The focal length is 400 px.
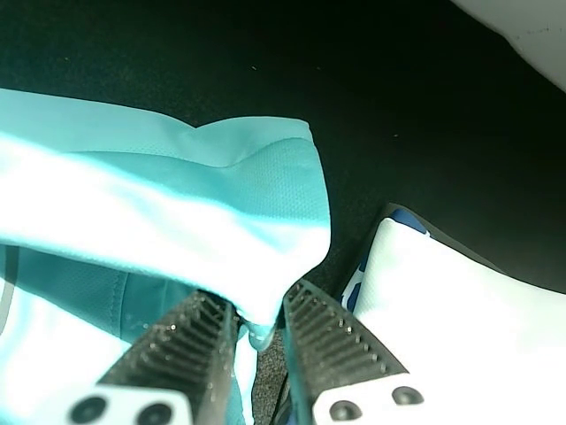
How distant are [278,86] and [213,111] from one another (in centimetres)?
4.0

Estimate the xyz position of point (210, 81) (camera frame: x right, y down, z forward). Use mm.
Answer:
(-37, -68, 217)

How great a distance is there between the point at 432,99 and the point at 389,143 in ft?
0.141

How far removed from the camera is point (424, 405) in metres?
0.076

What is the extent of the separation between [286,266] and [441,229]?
0.161 m

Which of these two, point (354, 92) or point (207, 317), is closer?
point (207, 317)

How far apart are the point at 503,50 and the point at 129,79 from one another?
0.795ft

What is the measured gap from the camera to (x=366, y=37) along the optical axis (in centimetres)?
24.5

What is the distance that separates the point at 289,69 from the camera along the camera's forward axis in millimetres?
230

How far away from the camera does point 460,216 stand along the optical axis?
0.832 ft

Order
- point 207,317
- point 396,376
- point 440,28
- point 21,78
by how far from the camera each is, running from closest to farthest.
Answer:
point 396,376, point 207,317, point 21,78, point 440,28

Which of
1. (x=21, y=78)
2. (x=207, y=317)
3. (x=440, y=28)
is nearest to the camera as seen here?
(x=207, y=317)

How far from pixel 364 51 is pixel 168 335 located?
0.208 meters

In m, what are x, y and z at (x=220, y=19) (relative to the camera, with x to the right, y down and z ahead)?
(-0.032, -0.103, 0.221)

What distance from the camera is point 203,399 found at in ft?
0.267

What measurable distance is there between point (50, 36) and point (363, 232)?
19.2 centimetres

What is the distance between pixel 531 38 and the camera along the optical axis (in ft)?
0.875

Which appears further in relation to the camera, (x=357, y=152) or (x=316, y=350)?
(x=357, y=152)

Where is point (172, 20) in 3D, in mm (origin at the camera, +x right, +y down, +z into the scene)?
(-57, -99, 214)

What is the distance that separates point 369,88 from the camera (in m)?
0.242

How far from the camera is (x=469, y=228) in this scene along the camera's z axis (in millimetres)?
255

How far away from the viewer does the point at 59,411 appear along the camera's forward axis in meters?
0.070

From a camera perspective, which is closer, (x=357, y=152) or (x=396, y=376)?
(x=396, y=376)
